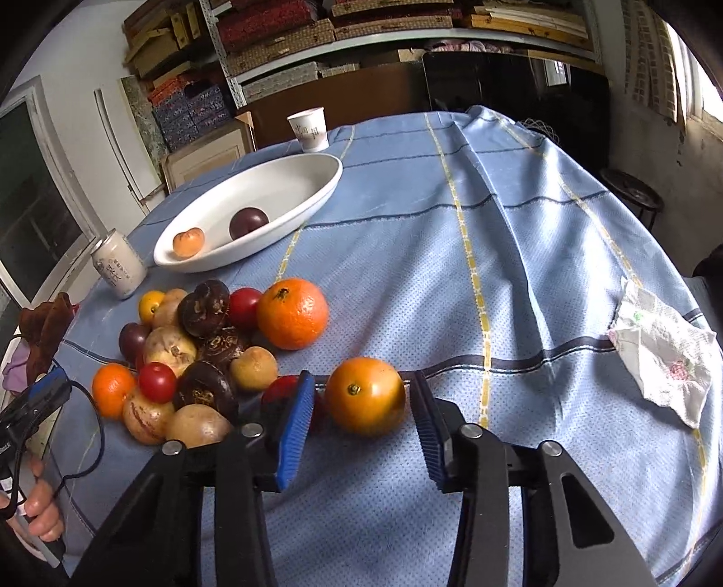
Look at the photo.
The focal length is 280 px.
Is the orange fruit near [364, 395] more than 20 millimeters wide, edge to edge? Yes
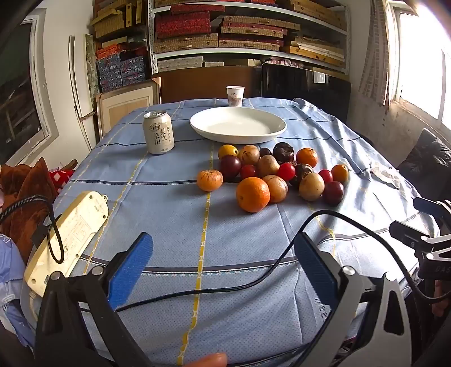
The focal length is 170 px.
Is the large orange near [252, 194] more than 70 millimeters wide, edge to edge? No
